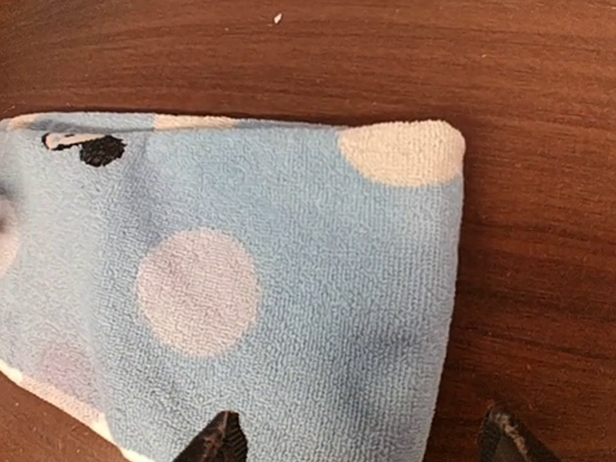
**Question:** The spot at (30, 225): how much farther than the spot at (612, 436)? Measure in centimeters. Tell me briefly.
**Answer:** by 7.5 cm

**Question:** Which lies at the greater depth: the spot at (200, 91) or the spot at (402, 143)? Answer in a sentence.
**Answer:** It would be the spot at (200, 91).

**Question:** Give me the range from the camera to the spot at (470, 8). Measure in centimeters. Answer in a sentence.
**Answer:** Its depth is about 15.4 cm.

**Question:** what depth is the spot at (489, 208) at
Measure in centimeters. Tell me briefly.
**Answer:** Looks like 13.5 cm.

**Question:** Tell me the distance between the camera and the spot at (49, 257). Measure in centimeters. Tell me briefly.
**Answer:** 17.2 cm, roughly.

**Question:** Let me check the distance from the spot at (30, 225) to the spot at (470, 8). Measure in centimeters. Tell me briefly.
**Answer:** Roughly 21.6 cm in a straight line.

